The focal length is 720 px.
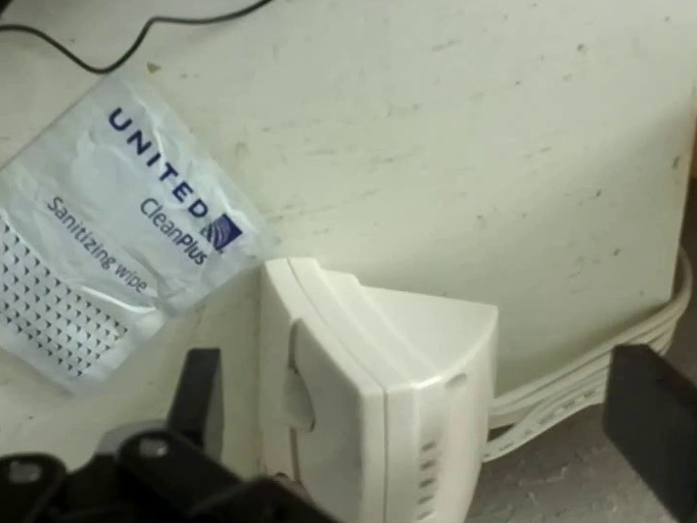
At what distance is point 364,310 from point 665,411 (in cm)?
8.2

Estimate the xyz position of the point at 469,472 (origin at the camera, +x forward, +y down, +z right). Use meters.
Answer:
(0.208, 0.060, 0.034)

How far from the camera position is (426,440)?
0.183 metres

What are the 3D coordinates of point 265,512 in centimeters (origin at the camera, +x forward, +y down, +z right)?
(9.0, 3.2, -1.1)

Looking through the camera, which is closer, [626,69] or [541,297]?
[626,69]

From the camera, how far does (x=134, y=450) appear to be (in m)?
0.110

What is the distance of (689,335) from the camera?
1.228 ft

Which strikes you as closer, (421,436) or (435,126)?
(421,436)

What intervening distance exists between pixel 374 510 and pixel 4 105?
13.9cm

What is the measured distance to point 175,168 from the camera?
0.184 m

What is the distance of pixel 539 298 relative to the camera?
0.792 ft

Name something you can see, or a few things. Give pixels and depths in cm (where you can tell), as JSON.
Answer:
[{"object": "cream box", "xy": [340, 404], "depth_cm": 18.3}, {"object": "white cord", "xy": [554, 384]}, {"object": "wipe packet", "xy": [93, 228], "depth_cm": 18.2}]

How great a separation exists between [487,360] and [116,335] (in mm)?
105

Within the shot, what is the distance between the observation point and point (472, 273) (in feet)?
0.754

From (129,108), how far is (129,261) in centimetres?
4.1

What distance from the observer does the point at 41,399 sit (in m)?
0.208

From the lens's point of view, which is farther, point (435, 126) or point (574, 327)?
point (574, 327)

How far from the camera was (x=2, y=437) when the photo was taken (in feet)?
0.691
